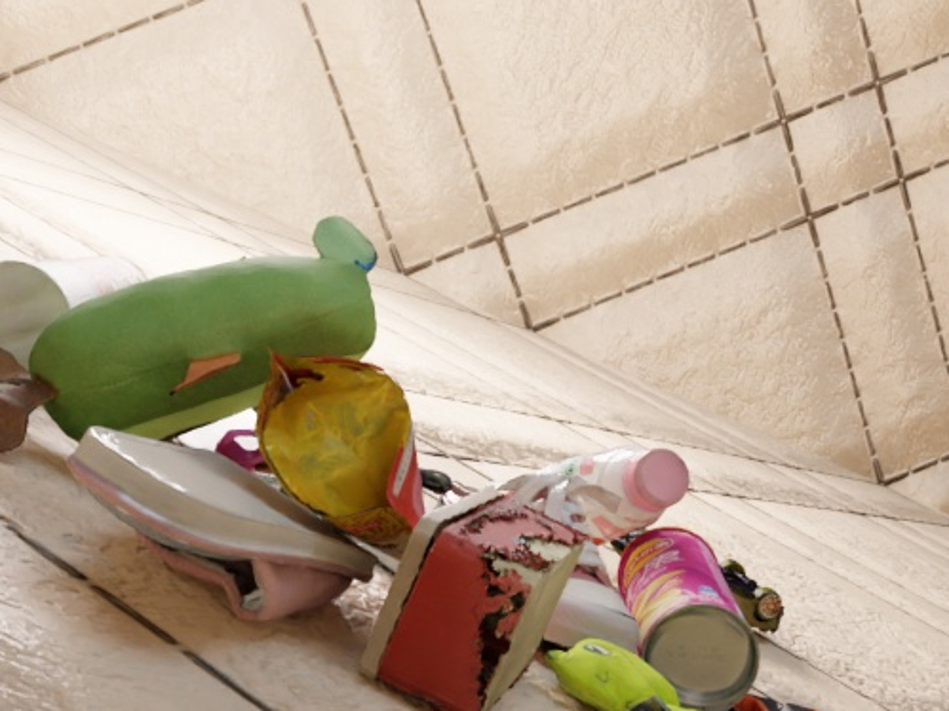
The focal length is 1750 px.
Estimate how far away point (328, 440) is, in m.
0.872
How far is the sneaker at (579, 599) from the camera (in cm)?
108.0
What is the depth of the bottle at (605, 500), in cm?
120.9
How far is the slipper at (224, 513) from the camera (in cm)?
83.8
